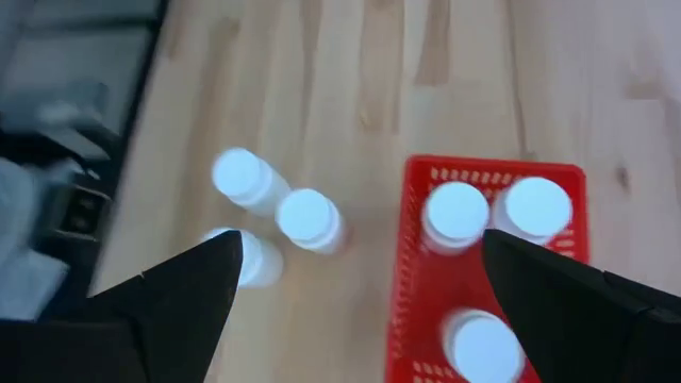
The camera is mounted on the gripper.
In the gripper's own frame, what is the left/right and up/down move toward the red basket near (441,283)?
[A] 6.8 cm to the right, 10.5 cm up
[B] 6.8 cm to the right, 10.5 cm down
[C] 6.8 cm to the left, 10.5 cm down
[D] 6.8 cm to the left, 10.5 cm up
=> B
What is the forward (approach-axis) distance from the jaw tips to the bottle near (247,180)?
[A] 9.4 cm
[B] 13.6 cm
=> B
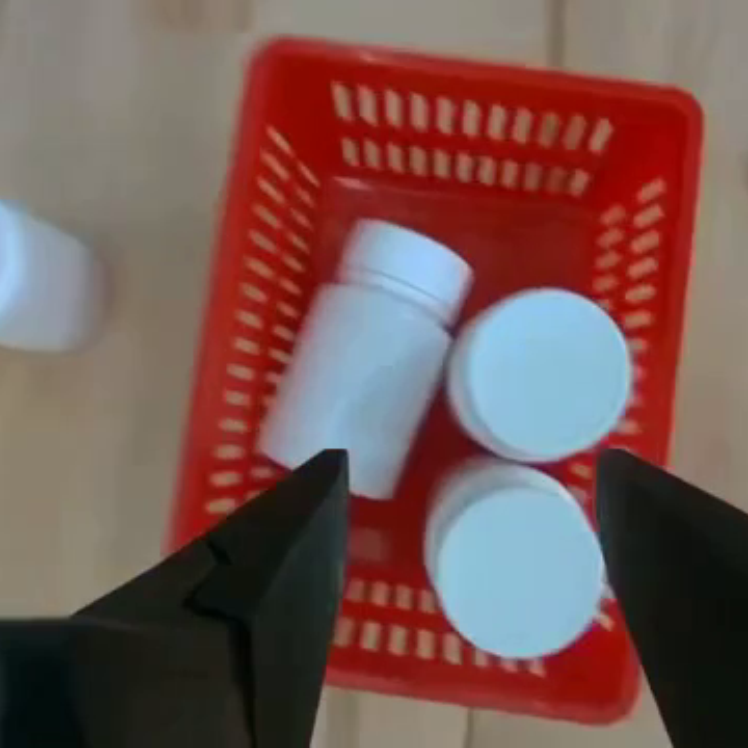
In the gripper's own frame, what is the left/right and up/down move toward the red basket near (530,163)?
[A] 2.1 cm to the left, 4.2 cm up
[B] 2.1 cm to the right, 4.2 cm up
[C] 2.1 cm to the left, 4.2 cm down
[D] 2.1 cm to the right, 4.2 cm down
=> B
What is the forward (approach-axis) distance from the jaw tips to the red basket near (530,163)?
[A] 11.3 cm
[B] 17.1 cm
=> A
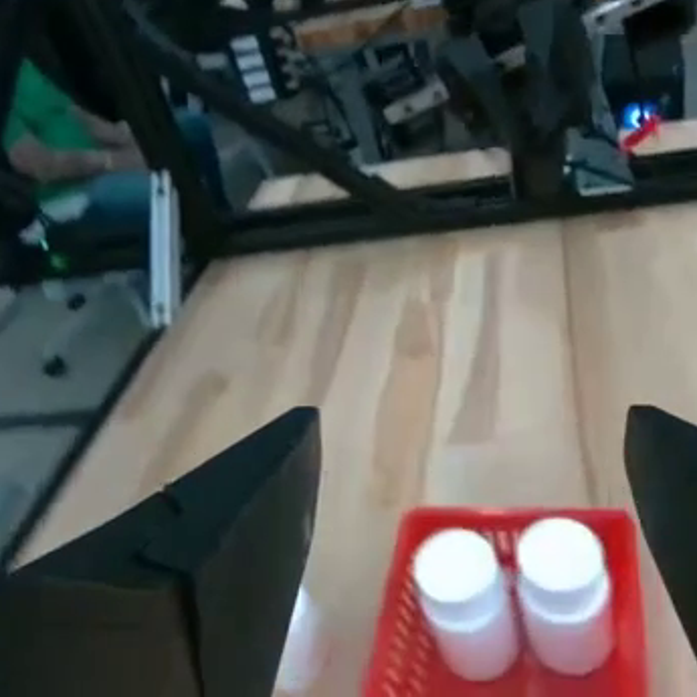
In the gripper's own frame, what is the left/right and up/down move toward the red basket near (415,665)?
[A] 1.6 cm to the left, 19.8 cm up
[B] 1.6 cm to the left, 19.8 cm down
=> B
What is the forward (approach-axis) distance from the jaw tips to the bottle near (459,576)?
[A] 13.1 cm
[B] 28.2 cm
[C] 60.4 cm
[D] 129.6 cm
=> A
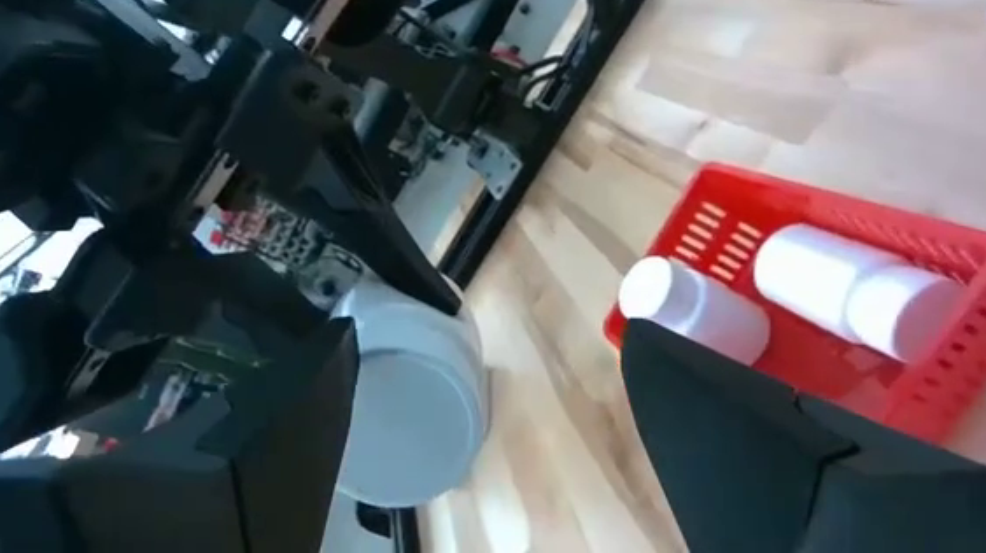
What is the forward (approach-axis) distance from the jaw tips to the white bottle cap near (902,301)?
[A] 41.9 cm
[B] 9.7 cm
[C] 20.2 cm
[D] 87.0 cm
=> B
